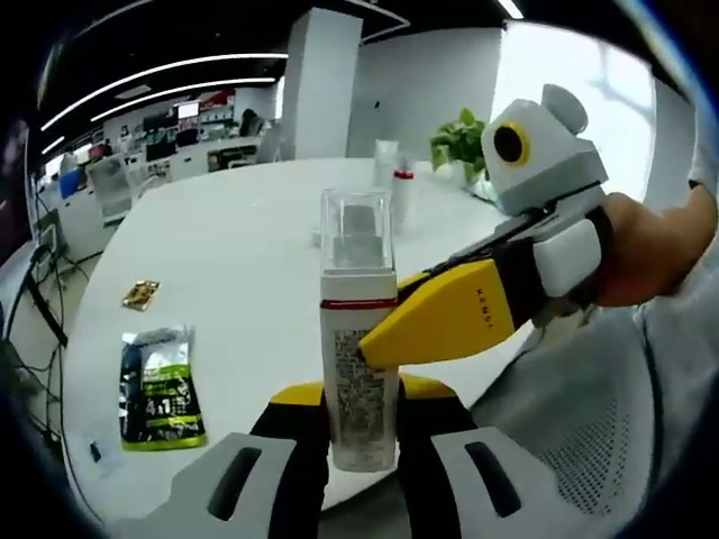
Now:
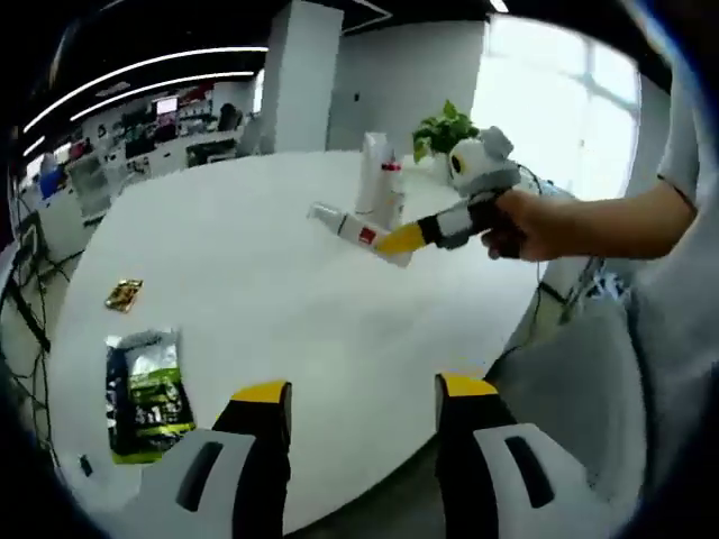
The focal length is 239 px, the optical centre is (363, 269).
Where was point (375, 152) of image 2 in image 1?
[386, 160]
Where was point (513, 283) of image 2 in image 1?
hidden
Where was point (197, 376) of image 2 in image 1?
[206, 373]
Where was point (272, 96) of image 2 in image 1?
[292, 102]
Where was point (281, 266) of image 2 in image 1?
[293, 272]
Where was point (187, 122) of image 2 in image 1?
[208, 127]
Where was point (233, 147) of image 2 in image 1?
[254, 153]
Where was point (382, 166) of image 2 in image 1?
[395, 174]
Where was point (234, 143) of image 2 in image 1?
[255, 149]
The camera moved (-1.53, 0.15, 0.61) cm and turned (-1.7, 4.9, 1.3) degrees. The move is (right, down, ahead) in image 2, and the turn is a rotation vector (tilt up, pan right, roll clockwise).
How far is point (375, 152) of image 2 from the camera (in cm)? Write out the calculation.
Match in image 1: (386, 160)
Lens distortion: too large to triangulate
Depth ≈ 38.1 cm
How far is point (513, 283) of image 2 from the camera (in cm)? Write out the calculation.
Match in image 1: hidden, so can't triangulate
Depth ≈ 40.7 cm
